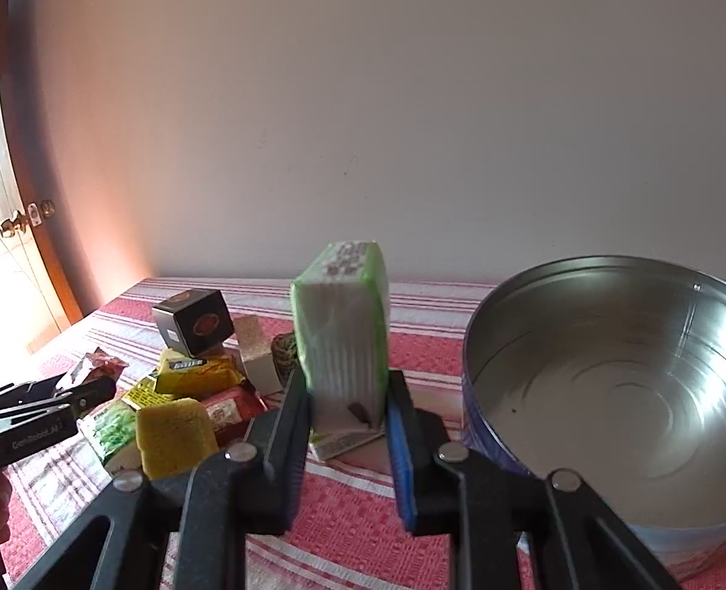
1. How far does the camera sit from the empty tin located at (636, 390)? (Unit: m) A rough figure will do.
Roughly 0.23 m from the viewpoint.
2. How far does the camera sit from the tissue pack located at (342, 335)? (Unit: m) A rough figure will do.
Roughly 0.11 m from the viewpoint.
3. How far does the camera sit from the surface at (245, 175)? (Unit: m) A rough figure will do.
Roughly 0.51 m from the viewpoint.
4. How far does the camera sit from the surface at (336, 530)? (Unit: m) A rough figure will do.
Roughly 0.20 m from the viewpoint.
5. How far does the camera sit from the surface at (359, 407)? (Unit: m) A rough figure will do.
Roughly 0.11 m from the viewpoint.
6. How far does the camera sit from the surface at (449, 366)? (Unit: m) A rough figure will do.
Roughly 0.32 m from the viewpoint.
